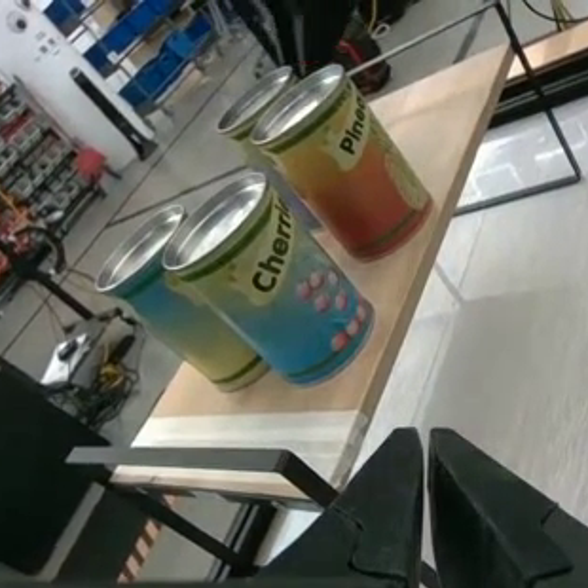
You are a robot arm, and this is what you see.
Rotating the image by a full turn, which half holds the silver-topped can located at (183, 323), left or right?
Left
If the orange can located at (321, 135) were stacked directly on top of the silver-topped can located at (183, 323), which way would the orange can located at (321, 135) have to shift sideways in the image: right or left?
Left
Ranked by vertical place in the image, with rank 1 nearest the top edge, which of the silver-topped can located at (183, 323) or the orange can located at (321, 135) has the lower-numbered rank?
The orange can
